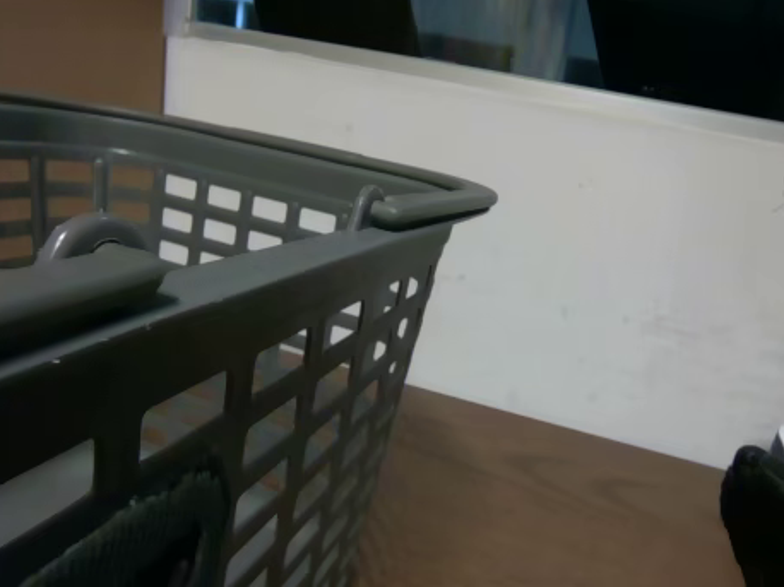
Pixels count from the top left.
how far to strafe and how far to raise or lower to aim at the basket @ 163,382
In cm, please.
Answer: left 4.7 / up 2.0
